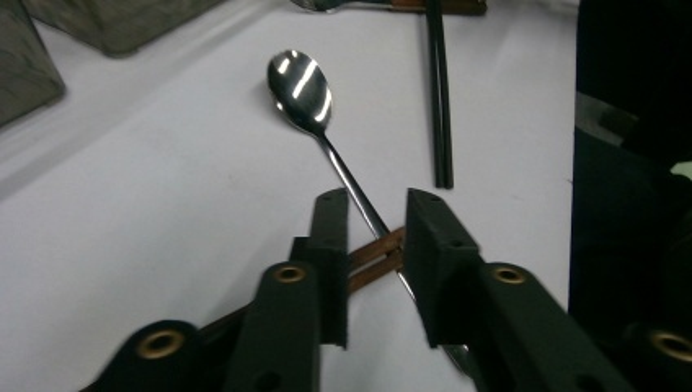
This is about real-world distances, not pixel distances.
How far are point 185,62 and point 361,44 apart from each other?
0.12 meters

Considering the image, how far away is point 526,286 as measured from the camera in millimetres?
65

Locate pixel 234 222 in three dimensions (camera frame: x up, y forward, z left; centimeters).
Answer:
(-1.2, 15.4, 4.9)

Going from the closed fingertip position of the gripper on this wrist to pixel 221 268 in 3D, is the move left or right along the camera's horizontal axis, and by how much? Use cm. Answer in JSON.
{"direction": "left", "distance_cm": 5.9}

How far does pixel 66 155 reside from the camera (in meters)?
0.16

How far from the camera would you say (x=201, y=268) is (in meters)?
0.14

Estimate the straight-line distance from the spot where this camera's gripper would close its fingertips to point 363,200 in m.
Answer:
0.06

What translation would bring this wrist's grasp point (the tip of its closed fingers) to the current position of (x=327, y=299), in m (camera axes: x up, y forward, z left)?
(-0.015, -0.036, 0.014)

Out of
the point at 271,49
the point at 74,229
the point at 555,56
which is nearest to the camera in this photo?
the point at 74,229

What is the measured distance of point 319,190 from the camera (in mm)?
173

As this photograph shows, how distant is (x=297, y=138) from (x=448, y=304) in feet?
0.44

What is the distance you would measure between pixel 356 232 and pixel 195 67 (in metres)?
0.14

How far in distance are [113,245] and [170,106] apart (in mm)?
82

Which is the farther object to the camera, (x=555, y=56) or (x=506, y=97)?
(x=555, y=56)

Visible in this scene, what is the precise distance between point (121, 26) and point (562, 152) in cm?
27.1

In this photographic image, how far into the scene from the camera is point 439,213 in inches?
3.51

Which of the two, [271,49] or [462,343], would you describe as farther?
[271,49]

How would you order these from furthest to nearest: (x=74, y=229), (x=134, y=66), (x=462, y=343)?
1. (x=134, y=66)
2. (x=74, y=229)
3. (x=462, y=343)

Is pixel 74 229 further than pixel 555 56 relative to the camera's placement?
No

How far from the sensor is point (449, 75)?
0.839 ft

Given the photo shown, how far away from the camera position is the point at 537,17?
0.35 m

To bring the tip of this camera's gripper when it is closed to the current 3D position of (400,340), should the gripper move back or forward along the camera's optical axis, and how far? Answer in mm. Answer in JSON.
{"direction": "forward", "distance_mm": 24}

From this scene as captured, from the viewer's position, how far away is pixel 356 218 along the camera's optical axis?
167 millimetres

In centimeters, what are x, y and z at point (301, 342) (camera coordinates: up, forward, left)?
(-2.2, 5.4, 0.7)

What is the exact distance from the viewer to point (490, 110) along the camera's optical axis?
240 millimetres

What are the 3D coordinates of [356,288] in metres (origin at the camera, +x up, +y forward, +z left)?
(-0.038, 0.145, -0.004)
